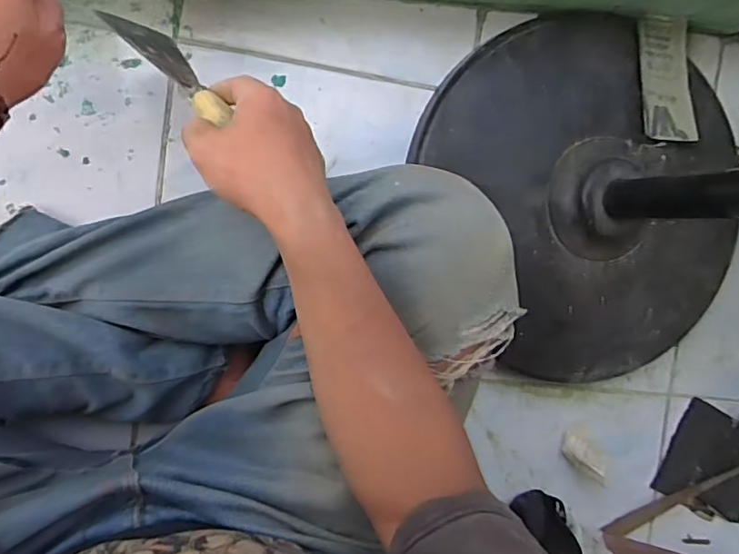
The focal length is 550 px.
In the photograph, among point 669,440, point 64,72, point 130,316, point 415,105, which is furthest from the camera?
point 669,440

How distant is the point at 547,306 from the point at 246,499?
0.36 meters

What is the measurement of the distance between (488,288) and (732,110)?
1.738ft

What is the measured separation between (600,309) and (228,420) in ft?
1.33

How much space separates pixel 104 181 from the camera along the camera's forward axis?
1.617 ft

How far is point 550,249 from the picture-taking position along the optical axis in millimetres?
573

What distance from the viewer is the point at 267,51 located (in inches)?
21.03

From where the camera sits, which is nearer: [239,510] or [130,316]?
[239,510]

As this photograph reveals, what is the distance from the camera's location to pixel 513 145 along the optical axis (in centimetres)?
56.1

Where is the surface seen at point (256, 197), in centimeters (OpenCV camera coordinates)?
(-6.3, -4.4, 29.9)

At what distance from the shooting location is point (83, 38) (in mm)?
486

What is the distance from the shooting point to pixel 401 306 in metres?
0.37

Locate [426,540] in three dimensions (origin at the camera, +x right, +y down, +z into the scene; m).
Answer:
(0.033, 0.153, 0.320)

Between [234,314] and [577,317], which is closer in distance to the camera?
[234,314]

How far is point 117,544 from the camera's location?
32.4cm

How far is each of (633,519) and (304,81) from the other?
2.116 ft

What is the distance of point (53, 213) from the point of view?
1.581 feet

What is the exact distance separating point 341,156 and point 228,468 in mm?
316

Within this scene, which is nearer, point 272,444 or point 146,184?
point 272,444

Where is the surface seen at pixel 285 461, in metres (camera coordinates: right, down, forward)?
(-0.061, 0.135, 0.396)

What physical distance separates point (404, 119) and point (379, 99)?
3.3 centimetres

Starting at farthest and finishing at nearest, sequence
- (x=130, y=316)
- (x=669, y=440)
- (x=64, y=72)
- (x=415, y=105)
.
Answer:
(x=669, y=440)
(x=415, y=105)
(x=64, y=72)
(x=130, y=316)

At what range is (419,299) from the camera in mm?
364
